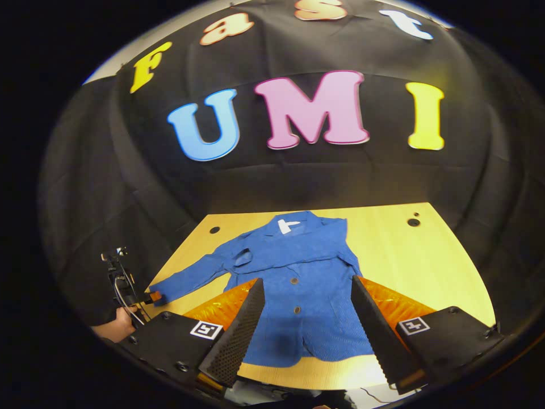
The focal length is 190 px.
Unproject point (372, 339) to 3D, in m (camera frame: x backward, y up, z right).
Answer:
(-0.069, -0.098, 0.057)

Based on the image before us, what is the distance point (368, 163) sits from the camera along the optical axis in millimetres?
592

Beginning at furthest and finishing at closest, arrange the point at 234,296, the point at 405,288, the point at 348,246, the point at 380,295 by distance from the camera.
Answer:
the point at 348,246 > the point at 405,288 > the point at 234,296 > the point at 380,295

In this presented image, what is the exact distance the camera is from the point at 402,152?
51.9 centimetres

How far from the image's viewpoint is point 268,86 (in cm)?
48.7

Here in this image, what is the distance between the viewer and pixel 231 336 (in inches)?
2.68

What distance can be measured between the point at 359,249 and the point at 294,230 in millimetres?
263

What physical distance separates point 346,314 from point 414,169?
0.647 metres

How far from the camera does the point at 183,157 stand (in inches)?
29.42

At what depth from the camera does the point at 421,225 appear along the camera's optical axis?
51.1 centimetres

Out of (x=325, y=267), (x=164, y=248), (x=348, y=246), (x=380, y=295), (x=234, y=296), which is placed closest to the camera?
(x=380, y=295)

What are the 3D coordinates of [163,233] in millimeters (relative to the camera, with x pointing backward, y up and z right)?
(-885, -178, -629)

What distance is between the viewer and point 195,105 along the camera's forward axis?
57.5 cm

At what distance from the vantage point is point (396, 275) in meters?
0.382

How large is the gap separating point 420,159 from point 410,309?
2.338 feet

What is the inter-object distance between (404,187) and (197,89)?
97.3 cm

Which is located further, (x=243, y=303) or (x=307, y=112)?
(x=307, y=112)

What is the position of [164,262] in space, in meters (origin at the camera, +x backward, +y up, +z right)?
(-0.924, -0.386, -0.685)

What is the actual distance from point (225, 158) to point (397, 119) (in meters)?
0.683

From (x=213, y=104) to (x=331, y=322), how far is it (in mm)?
861

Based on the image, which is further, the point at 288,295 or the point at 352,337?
the point at 288,295

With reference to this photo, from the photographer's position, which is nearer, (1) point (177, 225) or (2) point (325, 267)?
(2) point (325, 267)

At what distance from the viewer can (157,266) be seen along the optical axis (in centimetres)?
88.3
